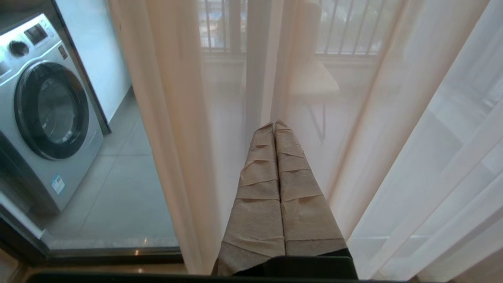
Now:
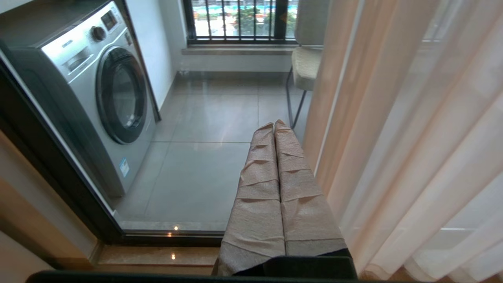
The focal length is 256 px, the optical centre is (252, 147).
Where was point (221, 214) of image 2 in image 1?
[160, 230]
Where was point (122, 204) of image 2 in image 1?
[56, 222]
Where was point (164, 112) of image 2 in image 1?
[115, 124]
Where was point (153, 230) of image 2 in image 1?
[87, 249]
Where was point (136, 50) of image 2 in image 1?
[75, 63]
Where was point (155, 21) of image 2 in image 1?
[104, 32]
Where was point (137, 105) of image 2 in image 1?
[76, 119]
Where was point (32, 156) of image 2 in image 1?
out of view
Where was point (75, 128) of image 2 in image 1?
out of view
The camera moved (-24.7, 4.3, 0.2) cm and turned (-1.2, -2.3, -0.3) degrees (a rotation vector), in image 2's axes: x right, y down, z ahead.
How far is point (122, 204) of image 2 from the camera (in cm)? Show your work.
In image 1: (56, 222)
Lens distortion: small
With the camera's turn undone = (56, 222) rotated by (1.2, 2.3, 0.3) degrees = (73, 213)
Disparity in x = 73 - 122 = -49 px
Pixels from centre = 73 - 252 = -179 px
Depth = (focal length · move right - pixels from centre · move ahead) / disparity = (256 · (-24.7) - (-179) · 0.2) / (-49) = (-6323.2 - (-35.8)) / (-49) = -6287.4 / (-49) = 128.3 cm
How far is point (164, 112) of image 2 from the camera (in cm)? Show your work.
In image 1: (115, 124)
Lens distortion: small
With the camera's turn undone = (115, 124) rotated by (1.2, 2.3, 0.3) degrees = (128, 118)
Disparity in x = 128 - 164 = -36 px
Pixels from centre = 128 - 252 = -124 px
Depth = (focal length · move right - pixels from centre · move ahead) / disparity = (256 · (-24.7) - (-124) · 0.2) / (-36) = (-6323.2 - (-24.8)) / (-36) = -6298.4 / (-36) = 175.0 cm
